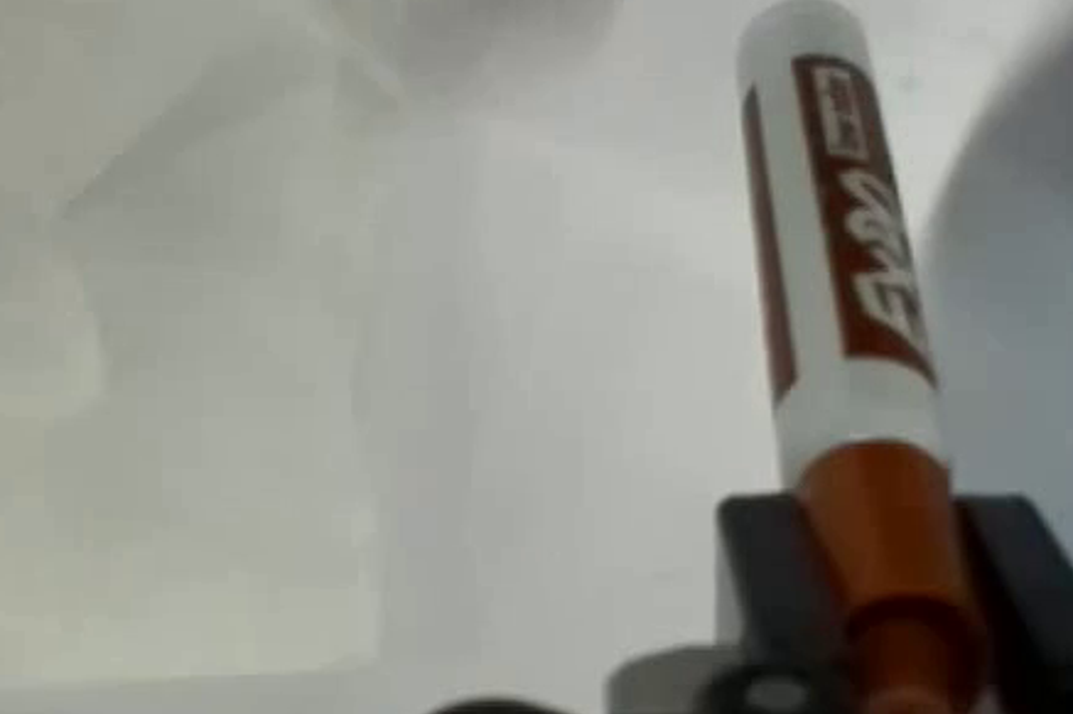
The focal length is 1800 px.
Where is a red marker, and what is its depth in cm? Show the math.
Location: (843, 312)
Endpoints: (773, 390), (930, 359)
Apparent size = √((930 - 773)² + (390 - 359)²) = 160 px
True size ≈ 1.5 cm
Distance from the camera = focal length · true size / apparent size = 1800 · 1.5 / 160 = 16.9 cm
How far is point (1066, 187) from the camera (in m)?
0.303
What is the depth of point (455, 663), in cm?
30.3
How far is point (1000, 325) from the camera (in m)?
0.307
